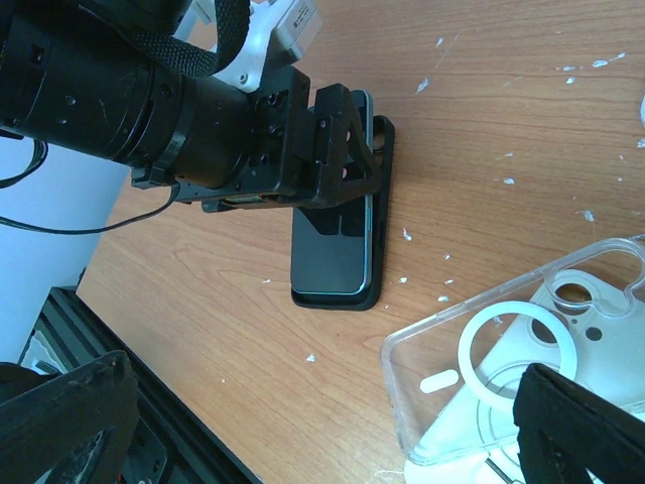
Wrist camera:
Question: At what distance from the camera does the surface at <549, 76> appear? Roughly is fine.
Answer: 25cm.

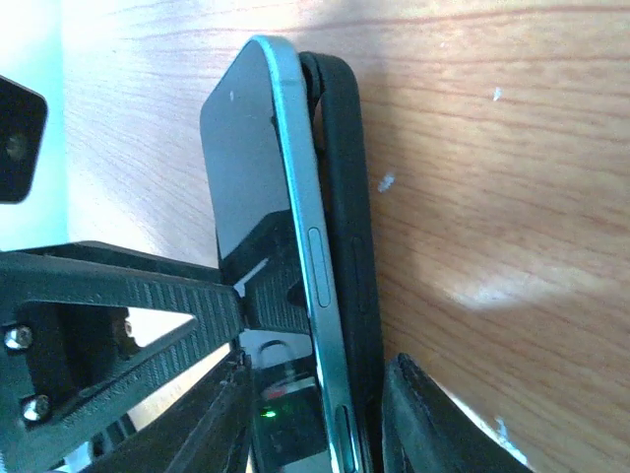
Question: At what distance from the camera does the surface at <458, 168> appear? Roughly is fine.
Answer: 9cm.

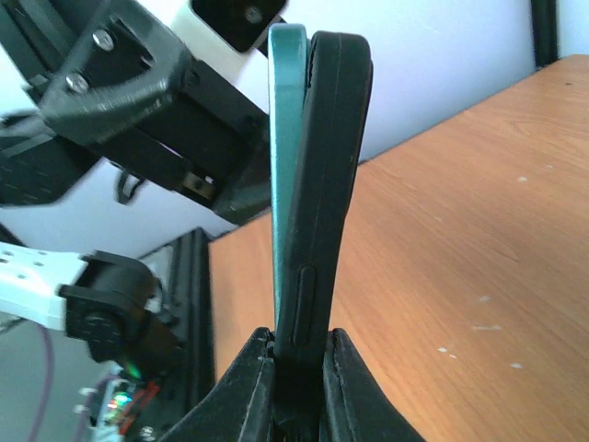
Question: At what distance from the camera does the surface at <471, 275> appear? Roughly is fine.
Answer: 35cm.

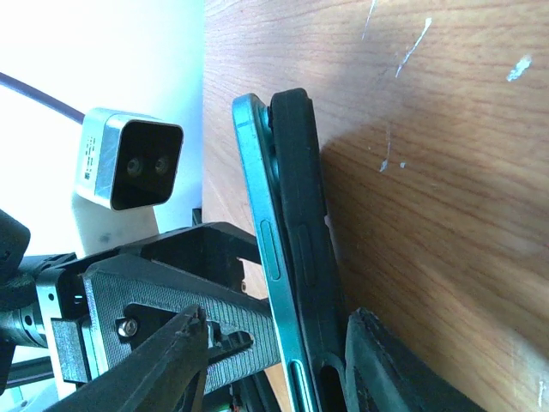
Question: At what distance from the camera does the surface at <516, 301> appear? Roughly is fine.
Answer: 8cm.

